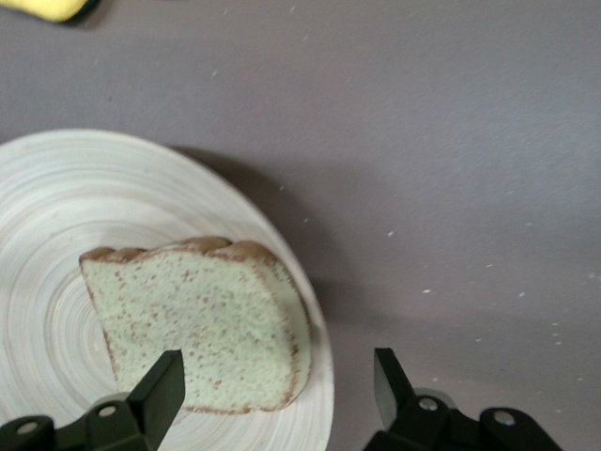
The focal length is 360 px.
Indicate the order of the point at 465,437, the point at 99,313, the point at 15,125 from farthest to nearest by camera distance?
the point at 15,125
the point at 99,313
the point at 465,437

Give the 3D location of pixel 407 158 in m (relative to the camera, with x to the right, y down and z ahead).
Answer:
(0.063, -0.042, 0.221)

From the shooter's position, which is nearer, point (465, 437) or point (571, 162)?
point (465, 437)

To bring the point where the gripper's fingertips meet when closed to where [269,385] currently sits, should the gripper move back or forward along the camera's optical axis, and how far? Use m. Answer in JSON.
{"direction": "forward", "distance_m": 0.045}

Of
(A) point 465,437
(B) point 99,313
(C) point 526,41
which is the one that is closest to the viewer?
(A) point 465,437

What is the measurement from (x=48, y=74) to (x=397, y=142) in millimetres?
240

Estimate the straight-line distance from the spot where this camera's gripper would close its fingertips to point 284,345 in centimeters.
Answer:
3.5

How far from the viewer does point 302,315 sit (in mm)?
201

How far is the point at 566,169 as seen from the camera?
0.687 ft

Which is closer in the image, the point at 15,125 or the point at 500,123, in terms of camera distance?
the point at 500,123

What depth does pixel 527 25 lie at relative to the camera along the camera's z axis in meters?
0.201

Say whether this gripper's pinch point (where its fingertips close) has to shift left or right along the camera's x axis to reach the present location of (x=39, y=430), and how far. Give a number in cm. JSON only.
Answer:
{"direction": "left", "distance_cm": 6.0}

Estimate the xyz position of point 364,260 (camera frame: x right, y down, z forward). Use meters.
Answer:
(0.040, 0.022, 0.235)

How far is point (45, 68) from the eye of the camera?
24.6cm

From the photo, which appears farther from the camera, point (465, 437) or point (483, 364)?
point (483, 364)

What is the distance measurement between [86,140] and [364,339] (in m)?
0.212

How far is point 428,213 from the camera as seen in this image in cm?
22.4

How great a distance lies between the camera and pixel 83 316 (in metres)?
0.257

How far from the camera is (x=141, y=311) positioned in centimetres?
21.8

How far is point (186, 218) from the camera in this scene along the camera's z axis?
0.727ft

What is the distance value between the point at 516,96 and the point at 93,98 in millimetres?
268

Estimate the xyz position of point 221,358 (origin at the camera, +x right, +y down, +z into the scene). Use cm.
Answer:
(-4.8, 7.8, 21.4)

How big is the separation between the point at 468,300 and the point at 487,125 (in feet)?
0.353

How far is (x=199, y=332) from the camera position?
0.214m

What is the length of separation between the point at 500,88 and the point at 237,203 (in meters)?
0.165

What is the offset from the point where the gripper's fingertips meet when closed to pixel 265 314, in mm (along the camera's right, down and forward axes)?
(-10, -12, 34)

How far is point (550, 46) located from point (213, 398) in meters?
0.285
